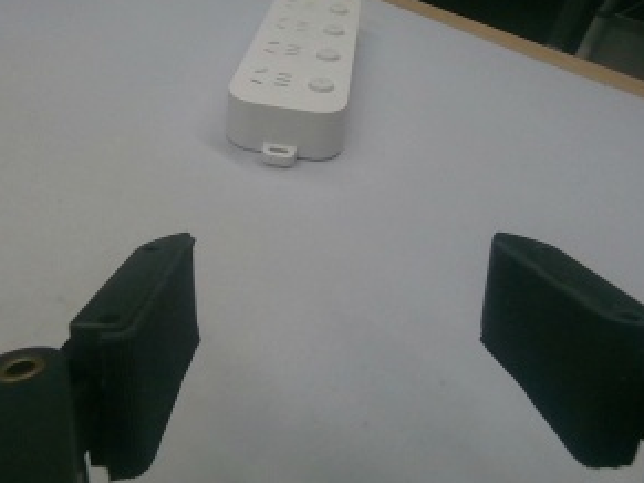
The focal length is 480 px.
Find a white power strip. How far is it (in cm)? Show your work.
Location: (288, 85)
Edges: (240, 68), (348, 82)
Size in the image = sqrt((348 - 240)**2 + (82 - 68)**2) = 109 px
Actual size ~ 6.4 cm
Depth = focal length * actual size / size in the image = 480 * 6.4 / 109 = 28.2 cm
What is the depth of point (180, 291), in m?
0.09
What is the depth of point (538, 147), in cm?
31.3
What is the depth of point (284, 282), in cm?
21.0
